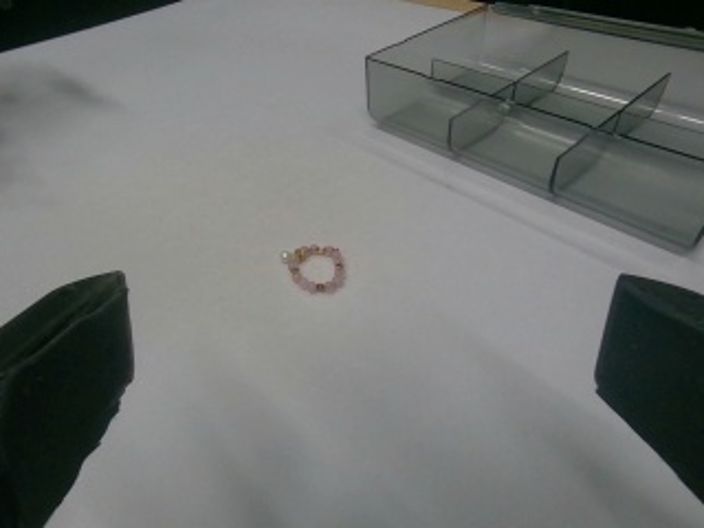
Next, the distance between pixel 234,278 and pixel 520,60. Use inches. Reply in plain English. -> The distance of pixel 234,278 from pixel 520,60 is about 10.1 in.
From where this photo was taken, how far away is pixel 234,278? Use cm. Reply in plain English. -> Measured from the camera, pixel 234,278 is 21.0 cm away.
